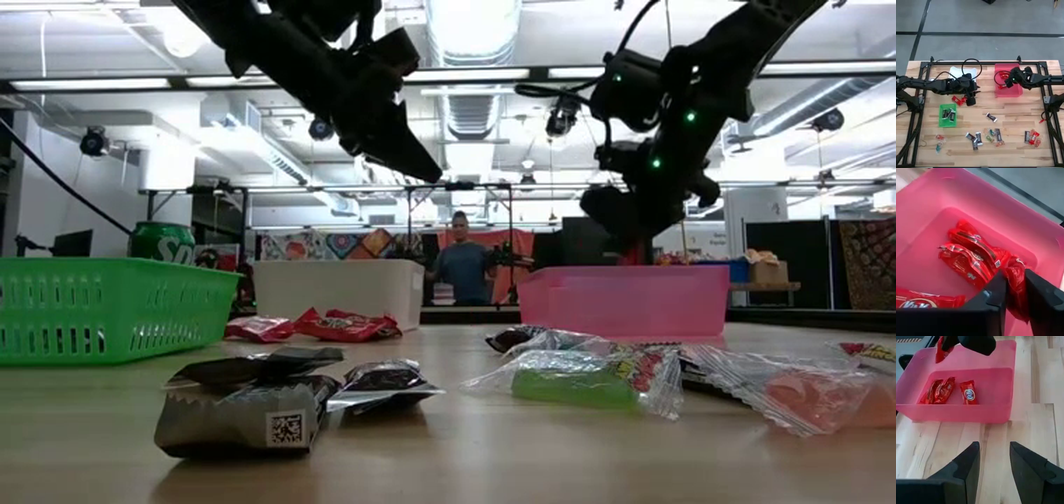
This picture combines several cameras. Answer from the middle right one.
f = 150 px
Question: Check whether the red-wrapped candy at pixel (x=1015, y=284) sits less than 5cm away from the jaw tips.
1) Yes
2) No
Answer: 1) Yes

